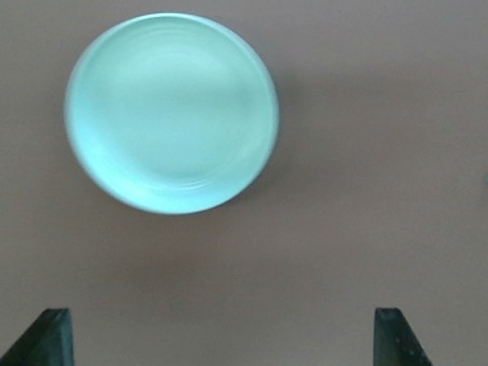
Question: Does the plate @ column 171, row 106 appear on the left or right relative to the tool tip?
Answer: That's left.

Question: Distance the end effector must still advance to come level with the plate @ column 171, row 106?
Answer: 351 mm or so.

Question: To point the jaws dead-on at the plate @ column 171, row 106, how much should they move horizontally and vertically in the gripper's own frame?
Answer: It's 75 mm left and 51 mm up.

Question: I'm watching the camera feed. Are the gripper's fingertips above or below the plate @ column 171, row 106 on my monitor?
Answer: In the frame, the gripper's fingertips are below the plate @ column 171, row 106.

